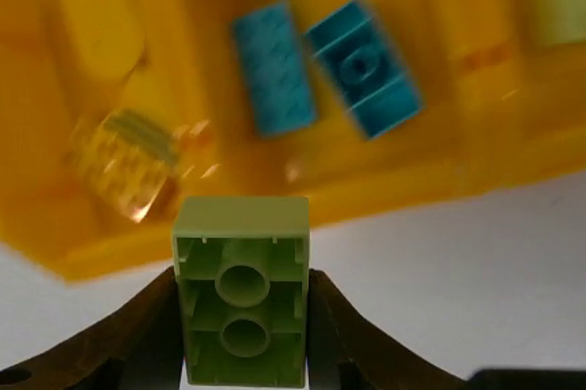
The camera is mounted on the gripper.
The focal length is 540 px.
Pulled directly away from the camera, would the light green brick at (241,247) lead the way ahead of the small teal plastic brick at (268,41)? Format: JSON
Answer:
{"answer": "no"}
If objects in the photo were listed from top to bottom, which of the light green brick at (241,247) or the blue brick at (360,61) would come later? Format: JSON
Answer:
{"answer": "the light green brick"}
Which of the blue brick at (360,61) or the light green brick at (241,247) could a straight wire from the camera reach only using the longer length? Format: JSON
Answer:
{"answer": "the blue brick"}
Suppose wrapping paper unrolled sideways across the frame reached the blue brick at (360,61) first and the light green brick at (241,247) second. Which edge, left or right, did it start at? Format: JSON
Answer:
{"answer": "right"}
